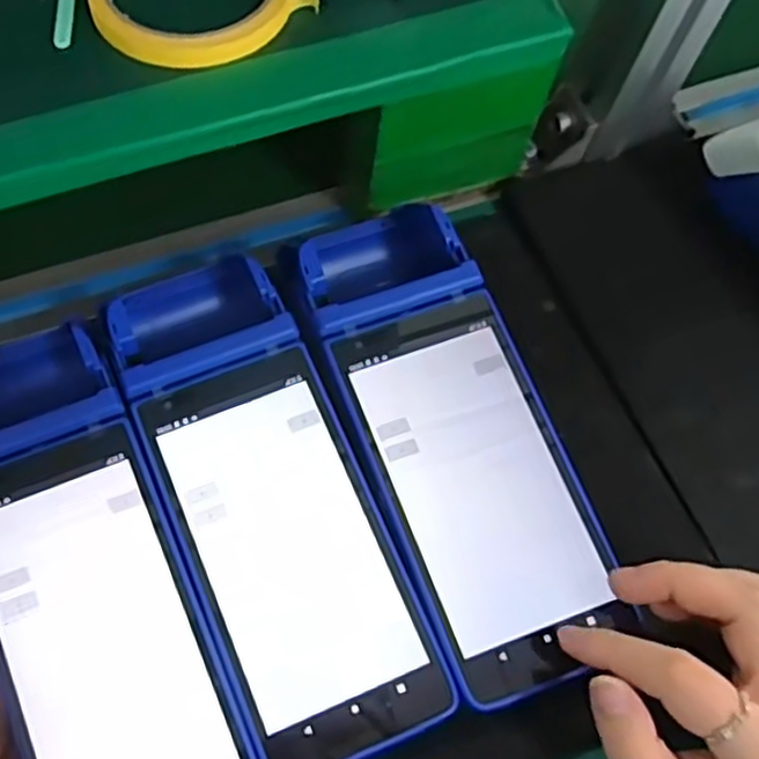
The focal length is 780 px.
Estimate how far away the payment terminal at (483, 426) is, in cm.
34.0
